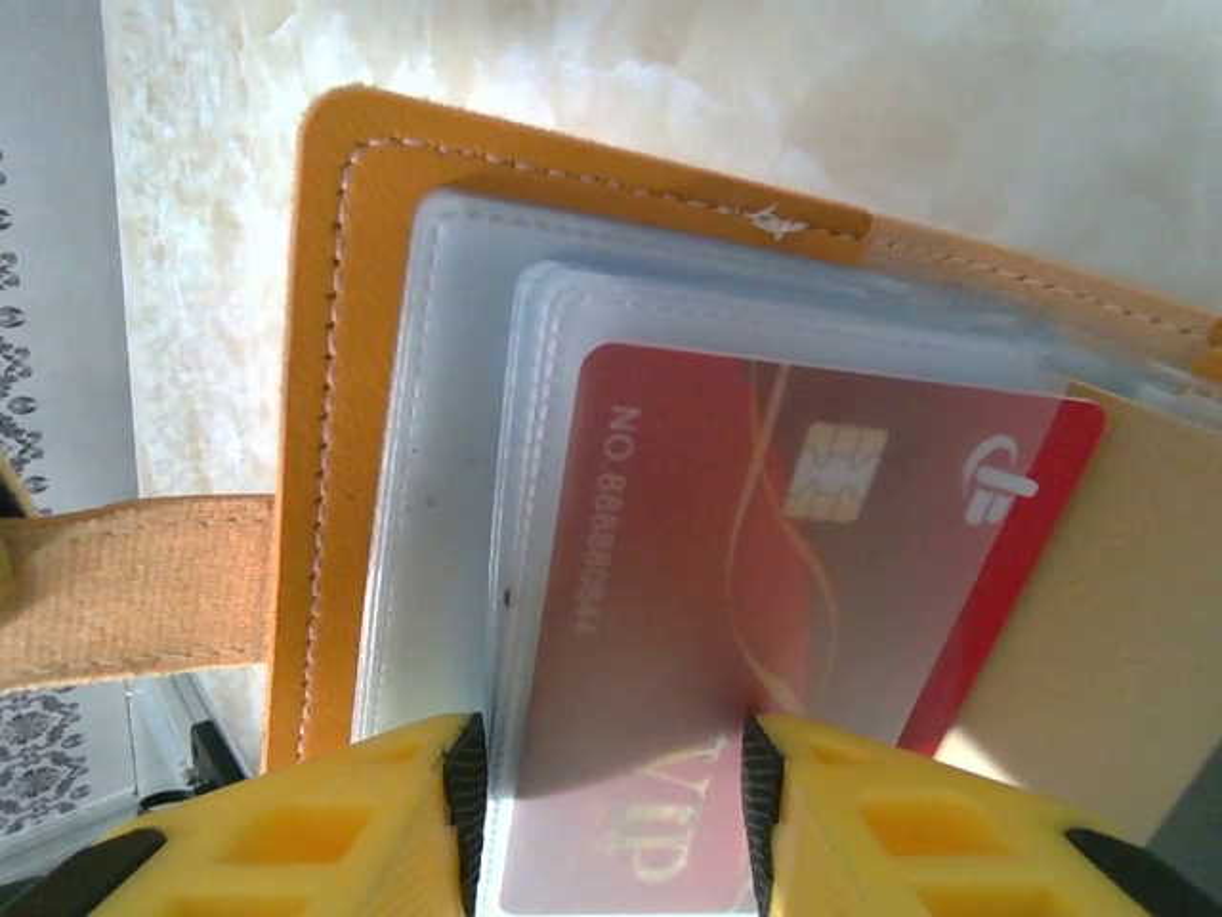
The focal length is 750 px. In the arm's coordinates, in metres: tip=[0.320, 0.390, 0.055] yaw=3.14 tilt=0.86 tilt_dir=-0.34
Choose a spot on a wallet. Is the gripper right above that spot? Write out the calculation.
Wallet: pixel (363, 577)
Spot straight below the gripper: (616, 750)
Gap right in the image ≈ -0.010 m
Gap up in the image ≈ 0.026 m
Image right, in the arm's axes = (cos(yaw), sin(yaw)) = (cos(3.14), sin(3.14)) = (-1.000, 0.002)
Image up, in the arm's axes = (-sin(yaw), cos(yaw)) = (-0.002, -1.000)
Move = gap right × image right + gap up × image up = -0.010 × (-1.000, 0.002) + 0.026 × (-0.002, -1.000) = (0.010, -0.026) m
Goal = tip + move = (0.320, 0.390) + (0.010, -0.026) = (0.330, 0.364) m
Distance to move = √(0.010² + (-0.026)²) = 0.028 m
Lined up (within 0.02 m)? 0.028 ≥ 0.02, so no
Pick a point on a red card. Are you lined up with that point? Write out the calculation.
Red card: pixel (795, 539)
Spot straight below the gripper: (616, 750)
Gap right in the image ≈ 0.019 m
Gap up in the image ≈ 0.029 m
Image right, in the arm's axes = (cos(yaw), sin(yaw)) = (cos(3.14), sin(3.14)) = (-1.000, 0.002)
Image up, in the arm's axes = (-sin(yaw), cos(yaw)) = (-0.002, -1.000)
Move = gap right × image right + gap up × image up = 0.019 × (-1.000, 0.002) + 0.029 × (-0.002, -1.000) = (-0.019, -0.029) m
Goal = tip + move = (0.320, 0.390) + (-0.019, -0.029) = (0.301, 0.361) m
Distance to move = √((-0.019)² + (-0.029)²) = 0.035 m
Lined up (within 0.02 m)? 0.035 ≥ 0.02, so no
